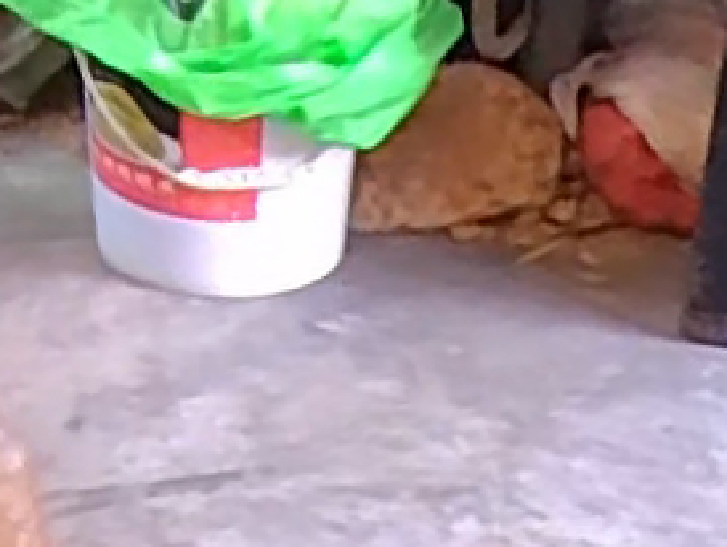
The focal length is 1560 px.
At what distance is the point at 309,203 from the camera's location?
1390 mm

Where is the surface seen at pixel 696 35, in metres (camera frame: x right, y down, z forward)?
(0.358, -0.255, 1.702)

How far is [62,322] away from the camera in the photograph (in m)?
1.34

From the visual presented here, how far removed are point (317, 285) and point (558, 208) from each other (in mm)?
285

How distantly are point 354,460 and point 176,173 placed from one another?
311 mm

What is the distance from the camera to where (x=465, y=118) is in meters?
1.59

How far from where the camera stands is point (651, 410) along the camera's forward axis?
1.30 metres

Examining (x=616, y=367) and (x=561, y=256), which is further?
(x=561, y=256)

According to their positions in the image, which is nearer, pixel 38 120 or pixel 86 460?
pixel 86 460

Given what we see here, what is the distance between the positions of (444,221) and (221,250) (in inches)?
10.05

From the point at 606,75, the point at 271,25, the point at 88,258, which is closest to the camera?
the point at 271,25

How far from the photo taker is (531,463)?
121.8cm

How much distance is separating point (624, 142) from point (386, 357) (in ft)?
1.42

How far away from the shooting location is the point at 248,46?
125.0 cm

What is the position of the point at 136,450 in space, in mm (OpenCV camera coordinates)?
(-176, 137, 1206)

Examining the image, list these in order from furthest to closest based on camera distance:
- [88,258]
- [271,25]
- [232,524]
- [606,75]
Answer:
1. [606,75]
2. [88,258]
3. [271,25]
4. [232,524]

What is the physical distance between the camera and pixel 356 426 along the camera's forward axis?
4.115 feet

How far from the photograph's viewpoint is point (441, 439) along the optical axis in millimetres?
1241

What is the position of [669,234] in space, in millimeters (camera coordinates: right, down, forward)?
(306, -38, 1566)

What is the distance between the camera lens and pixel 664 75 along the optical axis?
165.9 cm

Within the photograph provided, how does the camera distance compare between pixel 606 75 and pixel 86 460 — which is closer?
pixel 86 460

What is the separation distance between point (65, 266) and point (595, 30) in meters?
0.70

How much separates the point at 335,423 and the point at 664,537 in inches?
10.98
